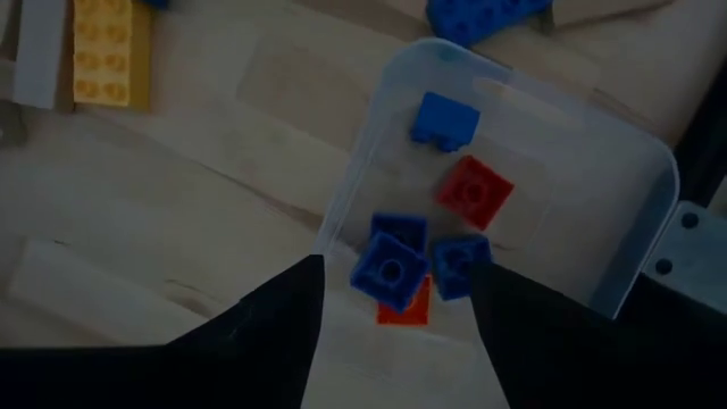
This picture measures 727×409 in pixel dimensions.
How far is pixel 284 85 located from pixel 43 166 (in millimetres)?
163

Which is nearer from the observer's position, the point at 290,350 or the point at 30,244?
the point at 290,350

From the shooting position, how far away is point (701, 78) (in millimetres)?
230

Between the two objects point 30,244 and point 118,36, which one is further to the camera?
point 30,244

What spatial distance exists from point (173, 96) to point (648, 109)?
301 mm

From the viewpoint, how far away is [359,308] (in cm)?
24.4

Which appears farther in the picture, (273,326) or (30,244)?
(30,244)

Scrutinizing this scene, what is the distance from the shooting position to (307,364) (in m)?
0.086

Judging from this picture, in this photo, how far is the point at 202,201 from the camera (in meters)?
0.236

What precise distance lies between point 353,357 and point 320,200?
10.8 cm

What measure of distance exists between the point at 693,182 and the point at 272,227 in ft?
0.850

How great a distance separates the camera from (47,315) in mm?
242

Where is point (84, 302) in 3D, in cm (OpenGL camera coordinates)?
(-18.7, -6.4, -24.2)

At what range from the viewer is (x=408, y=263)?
19.4 cm

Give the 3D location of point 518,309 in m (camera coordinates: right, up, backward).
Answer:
(0.033, -0.022, -0.079)

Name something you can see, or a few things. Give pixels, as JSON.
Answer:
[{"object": "clear plastic bin", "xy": [636, 227]}]

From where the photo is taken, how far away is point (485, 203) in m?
0.213

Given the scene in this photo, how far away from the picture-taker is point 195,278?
241 millimetres
